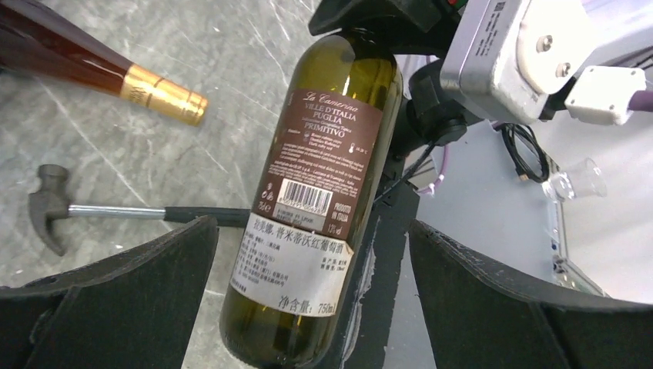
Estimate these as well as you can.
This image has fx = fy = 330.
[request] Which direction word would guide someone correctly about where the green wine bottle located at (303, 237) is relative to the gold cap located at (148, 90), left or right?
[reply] Right
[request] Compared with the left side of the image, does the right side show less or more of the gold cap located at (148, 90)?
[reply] Less
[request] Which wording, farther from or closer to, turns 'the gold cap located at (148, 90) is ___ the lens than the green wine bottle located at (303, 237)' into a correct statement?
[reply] Farther from
